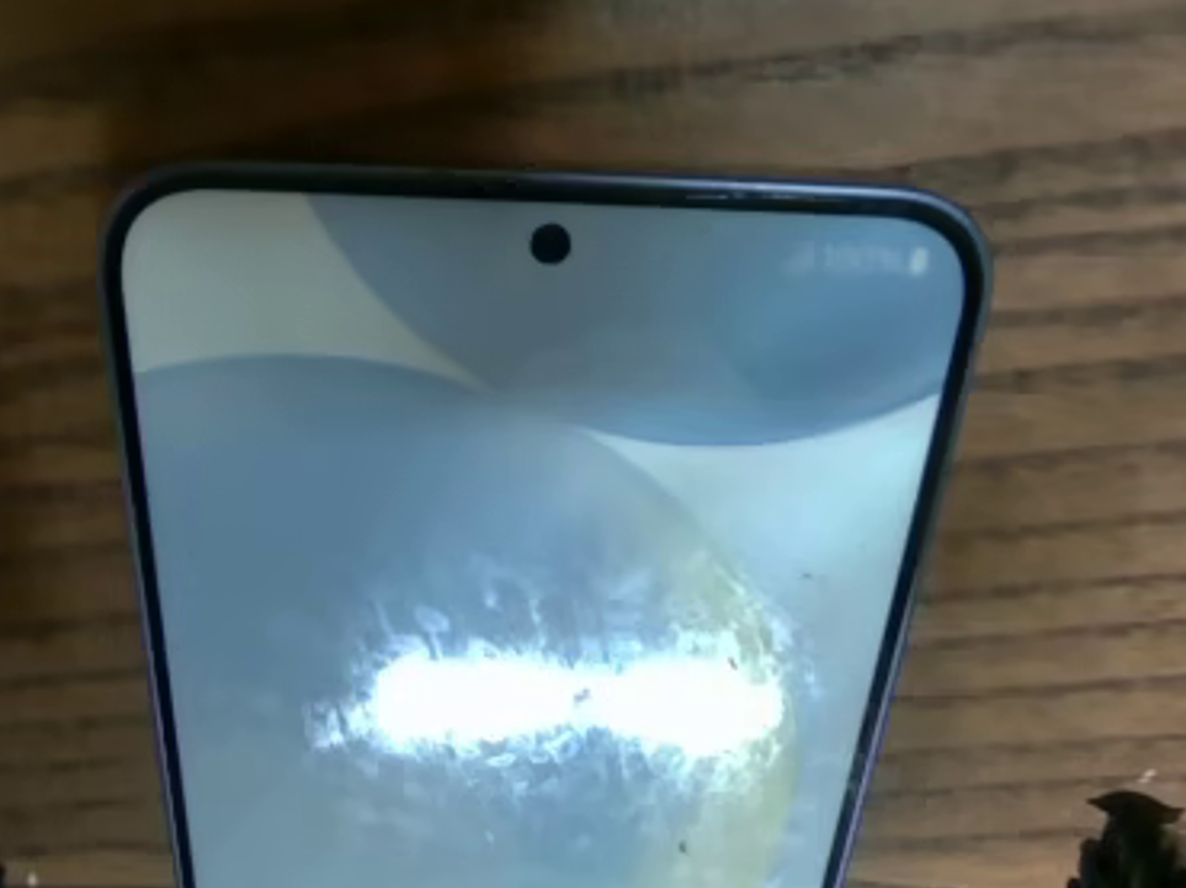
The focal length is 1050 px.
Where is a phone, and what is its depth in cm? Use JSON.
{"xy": [540, 408], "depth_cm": 9.3}
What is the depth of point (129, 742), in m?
0.118
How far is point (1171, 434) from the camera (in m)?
0.104
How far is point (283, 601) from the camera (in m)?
0.101
